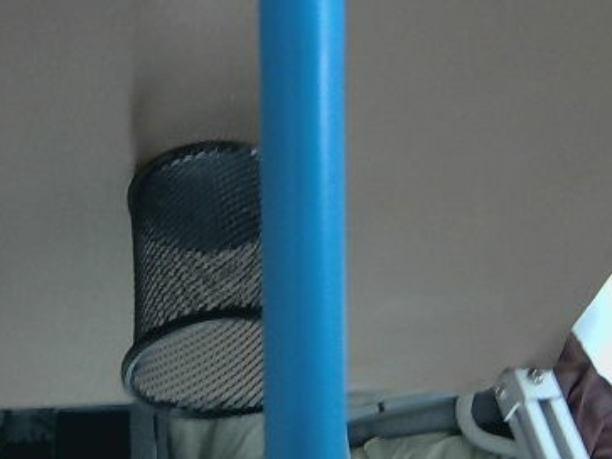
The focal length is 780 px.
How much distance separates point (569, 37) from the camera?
0.341 metres

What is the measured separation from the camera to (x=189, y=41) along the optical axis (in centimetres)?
30.4

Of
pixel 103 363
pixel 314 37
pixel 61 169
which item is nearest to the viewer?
pixel 314 37

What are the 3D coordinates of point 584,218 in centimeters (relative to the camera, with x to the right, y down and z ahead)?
(15.4, -0.7, 44.8)

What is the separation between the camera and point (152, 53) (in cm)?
30.6

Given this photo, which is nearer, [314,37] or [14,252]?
[314,37]

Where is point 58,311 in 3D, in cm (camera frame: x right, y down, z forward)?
(-14.0, 4.6, 43.3)

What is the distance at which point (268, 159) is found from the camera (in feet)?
0.344

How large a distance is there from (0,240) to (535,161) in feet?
0.889

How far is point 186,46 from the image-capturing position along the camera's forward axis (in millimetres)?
306

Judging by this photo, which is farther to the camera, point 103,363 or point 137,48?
point 103,363

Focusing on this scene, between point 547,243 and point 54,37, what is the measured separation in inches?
11.87

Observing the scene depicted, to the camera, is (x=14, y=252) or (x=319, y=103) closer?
(x=319, y=103)

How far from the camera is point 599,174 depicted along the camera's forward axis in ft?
1.378

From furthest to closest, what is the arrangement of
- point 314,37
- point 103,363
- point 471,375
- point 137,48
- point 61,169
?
point 471,375 > point 103,363 > point 61,169 > point 137,48 > point 314,37

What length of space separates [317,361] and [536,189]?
0.337 meters

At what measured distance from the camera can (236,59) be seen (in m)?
0.316

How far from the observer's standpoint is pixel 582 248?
47.3 centimetres

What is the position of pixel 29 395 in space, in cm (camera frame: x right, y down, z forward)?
(-17.9, 10.8, 49.9)

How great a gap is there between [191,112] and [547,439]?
37.1 centimetres

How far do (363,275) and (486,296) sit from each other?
8.9 centimetres

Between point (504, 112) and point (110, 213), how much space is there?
19.5 centimetres

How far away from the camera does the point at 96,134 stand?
0.335 m
